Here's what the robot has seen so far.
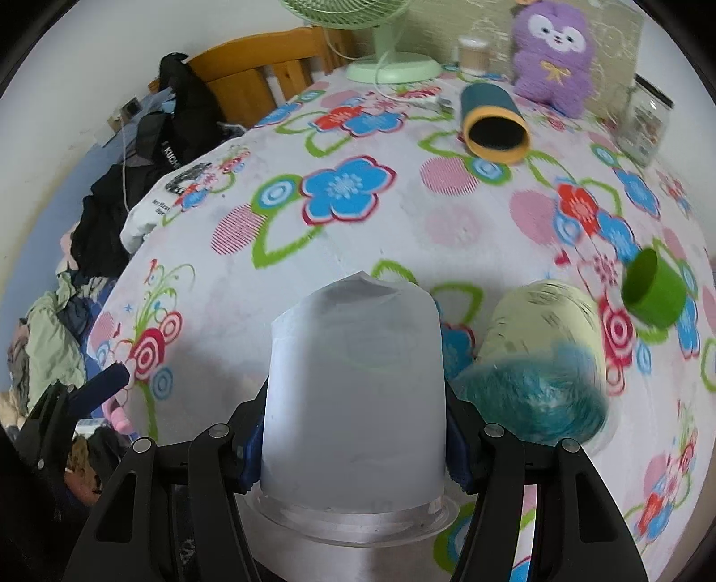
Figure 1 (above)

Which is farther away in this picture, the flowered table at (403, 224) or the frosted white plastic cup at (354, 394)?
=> the flowered table
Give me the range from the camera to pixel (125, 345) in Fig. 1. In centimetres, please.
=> ~20.3 cm
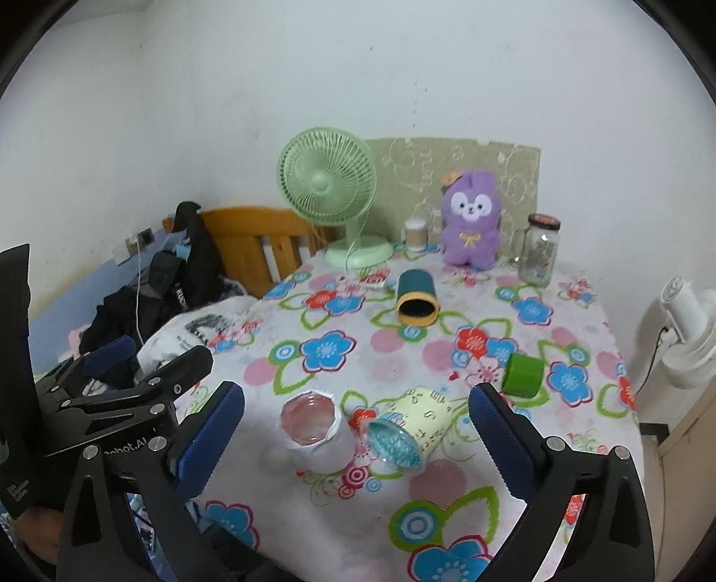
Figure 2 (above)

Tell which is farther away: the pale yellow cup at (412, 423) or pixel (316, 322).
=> pixel (316, 322)
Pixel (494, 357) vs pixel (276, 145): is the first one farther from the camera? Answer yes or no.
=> no
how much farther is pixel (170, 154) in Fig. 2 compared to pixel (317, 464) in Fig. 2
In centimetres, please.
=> ~65.4 cm
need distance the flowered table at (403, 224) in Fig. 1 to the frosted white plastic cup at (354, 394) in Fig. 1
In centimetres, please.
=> ~16.1 cm
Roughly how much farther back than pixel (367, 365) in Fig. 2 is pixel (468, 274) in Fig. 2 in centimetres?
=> ~17.8 cm
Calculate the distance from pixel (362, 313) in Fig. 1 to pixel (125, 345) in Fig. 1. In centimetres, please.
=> ~26.7 cm
